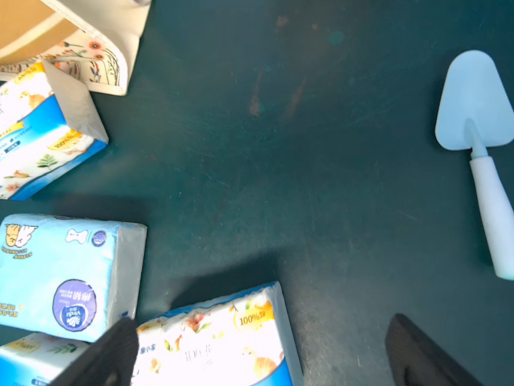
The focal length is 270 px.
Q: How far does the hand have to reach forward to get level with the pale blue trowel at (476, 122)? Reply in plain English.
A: Roughly 20.7 cm.
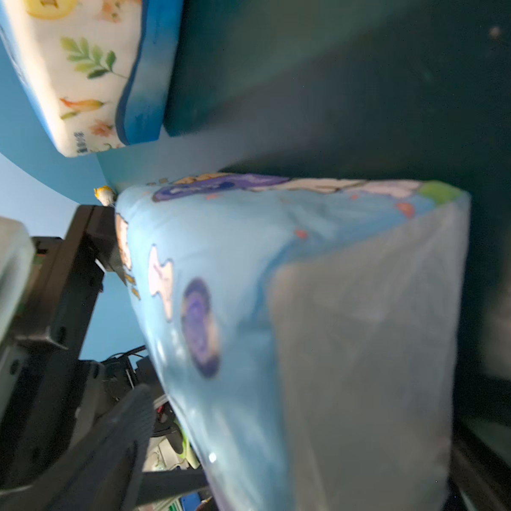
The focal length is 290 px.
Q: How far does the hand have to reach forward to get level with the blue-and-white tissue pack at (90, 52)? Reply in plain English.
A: Roughly 8.7 cm.
